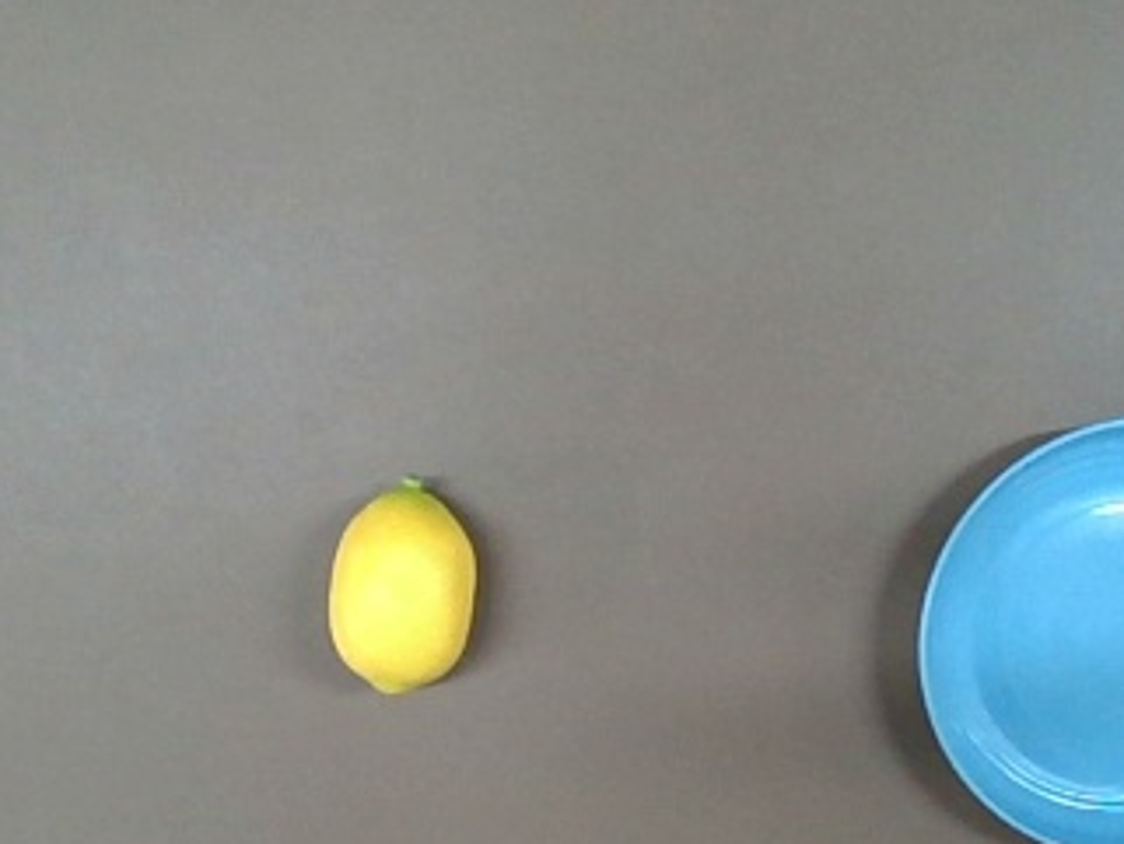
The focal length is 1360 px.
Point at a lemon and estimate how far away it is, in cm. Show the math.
Position in the image: (400, 604)
Edges: (402, 485), (402, 691)
Size in the image = 691 − 485 = 206 px
True size ≈ 8.9 cm
Distance = focal length × true size ÷ size in the image = 1360 × 8.9 ÷ 206 = 58.8 cm
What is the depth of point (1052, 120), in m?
0.591
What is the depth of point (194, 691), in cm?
63.4
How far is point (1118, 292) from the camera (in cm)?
59.9
